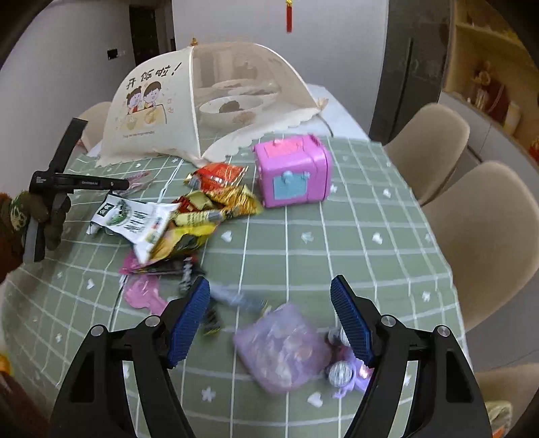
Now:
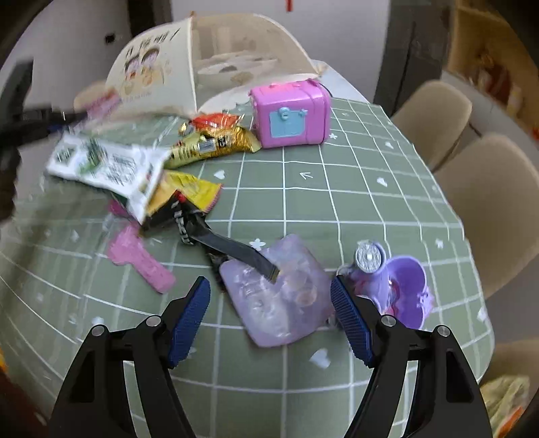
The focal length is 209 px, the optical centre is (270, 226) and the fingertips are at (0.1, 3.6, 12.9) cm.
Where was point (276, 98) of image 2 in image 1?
[279, 162]
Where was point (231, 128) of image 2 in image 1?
[237, 192]
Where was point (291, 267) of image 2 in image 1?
[290, 329]
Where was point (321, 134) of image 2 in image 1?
[322, 194]
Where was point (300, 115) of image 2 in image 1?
[303, 179]
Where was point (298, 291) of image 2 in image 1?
[296, 349]
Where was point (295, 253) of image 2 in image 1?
[294, 318]
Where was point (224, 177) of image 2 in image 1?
[231, 239]
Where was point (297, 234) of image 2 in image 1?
[296, 302]
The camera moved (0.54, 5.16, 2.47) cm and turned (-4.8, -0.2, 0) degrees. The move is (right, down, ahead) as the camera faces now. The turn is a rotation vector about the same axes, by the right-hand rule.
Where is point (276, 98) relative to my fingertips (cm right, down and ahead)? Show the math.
In image 1: (279, 162)
Lens distortion: too large to triangulate
Estimated depth ~ 20.5 cm
Right of the camera ~ 0.6 cm
Down from the camera ~ -14.5 cm
Offset = (right, down, depth) - fingertips = (0.6, -14.5, 20.5) - (0.1, 3.6, 12.9) = (0.5, -18.1, 7.6) cm
If I closed now, would that point be between the fingertips? no
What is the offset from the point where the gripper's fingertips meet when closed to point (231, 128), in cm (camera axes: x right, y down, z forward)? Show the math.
In image 1: (237, 192)
Lens distortion: too large to triangulate
Estimated depth ~ 24.3 cm
Right of the camera ~ -4.9 cm
Down from the camera ~ -12.5 cm
Offset = (right, down, depth) - fingertips = (-4.9, -12.5, 24.3) - (0.1, 3.6, 12.9) = (-5.0, -16.1, 11.4) cm
If I closed now, would that point be between the fingertips? no
